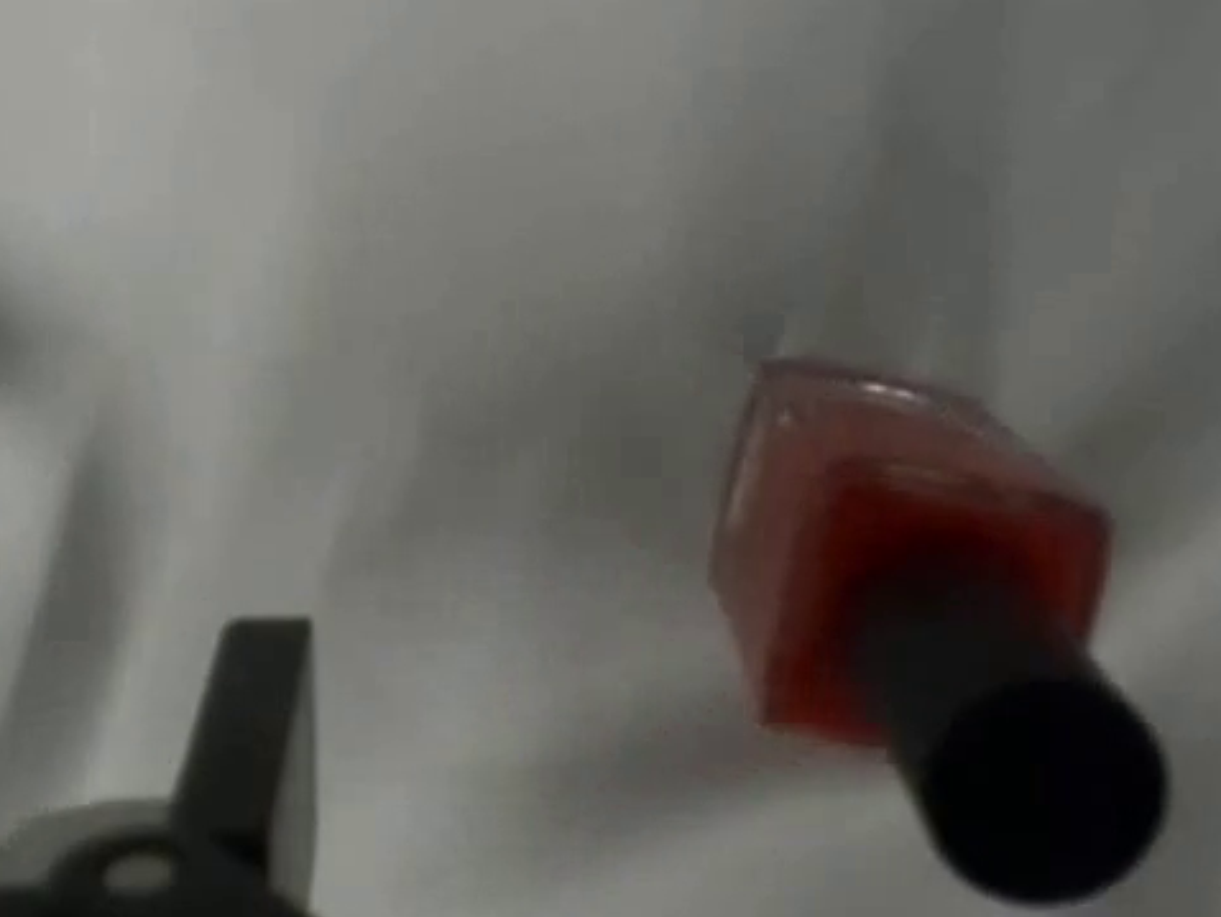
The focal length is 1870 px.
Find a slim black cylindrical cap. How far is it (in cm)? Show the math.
Location: (1020, 739)
Edge pixels: (904, 782), (1102, 676)
Size in the image = √((1102 - 904)² + (782 - 676)²) = 225 px
Physical size ≈ 1.6 cm
Distance = focal length · physical size / size in the image = 1870 · 1.6 / 225 = 13.3 cm
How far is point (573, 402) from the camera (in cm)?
20.6
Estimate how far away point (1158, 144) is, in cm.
19.7
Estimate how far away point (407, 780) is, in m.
0.216
